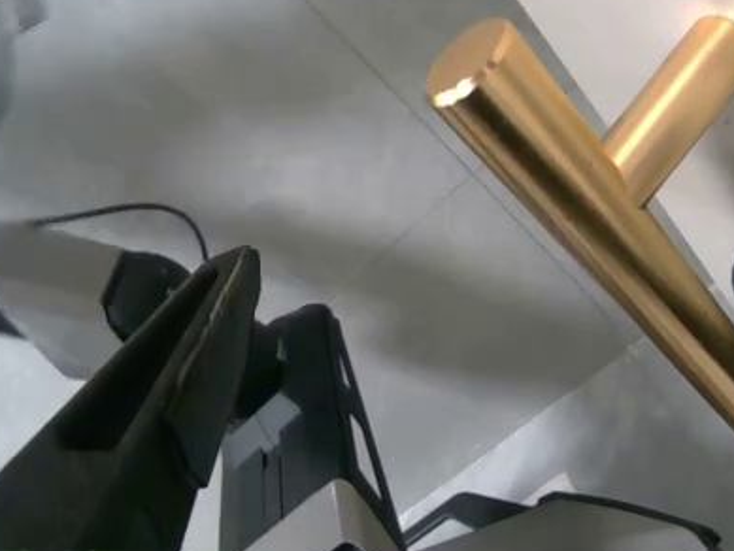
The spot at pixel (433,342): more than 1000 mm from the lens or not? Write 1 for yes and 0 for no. 0
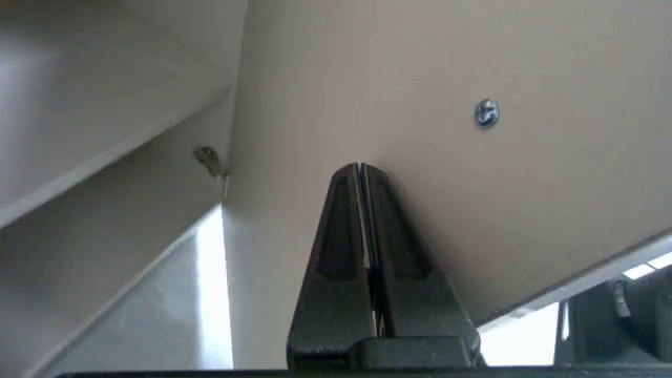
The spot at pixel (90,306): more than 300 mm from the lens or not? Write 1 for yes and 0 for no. 1
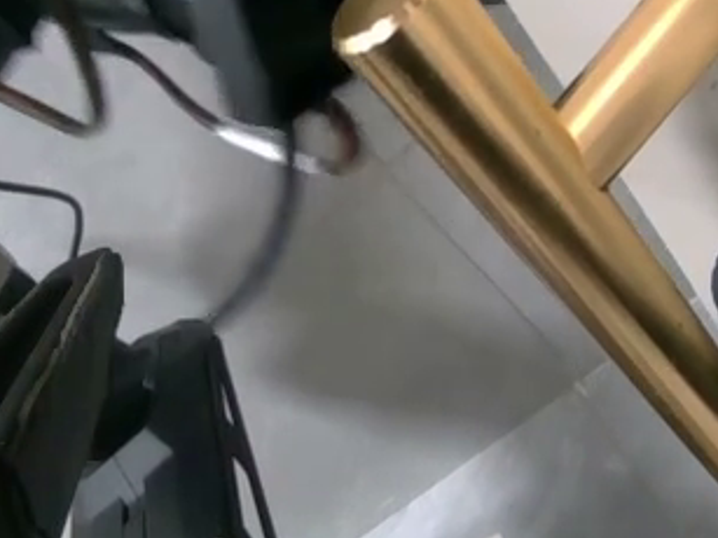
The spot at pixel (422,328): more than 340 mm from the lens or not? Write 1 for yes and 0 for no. 1
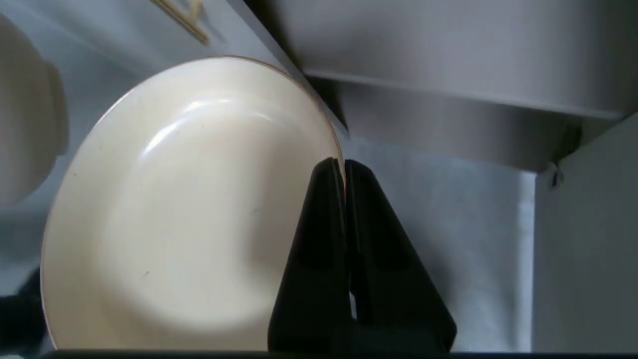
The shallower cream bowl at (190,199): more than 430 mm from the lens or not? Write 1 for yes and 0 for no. 0
